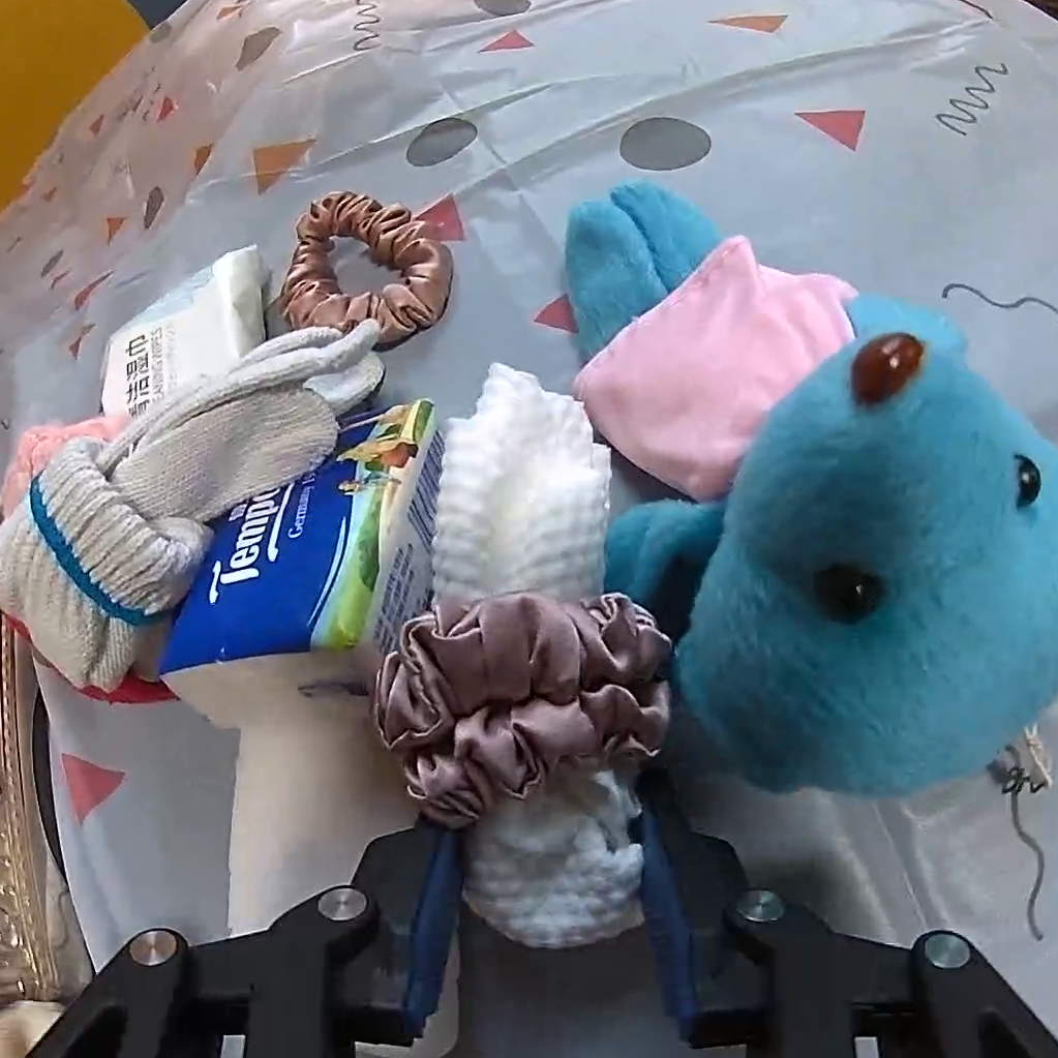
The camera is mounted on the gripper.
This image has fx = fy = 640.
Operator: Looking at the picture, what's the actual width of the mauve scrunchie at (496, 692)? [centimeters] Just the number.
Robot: 2.8
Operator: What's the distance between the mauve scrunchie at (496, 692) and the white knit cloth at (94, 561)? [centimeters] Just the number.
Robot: 9.4
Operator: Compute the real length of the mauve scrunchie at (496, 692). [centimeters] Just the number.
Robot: 4.8
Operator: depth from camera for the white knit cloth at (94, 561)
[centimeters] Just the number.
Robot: 11.1
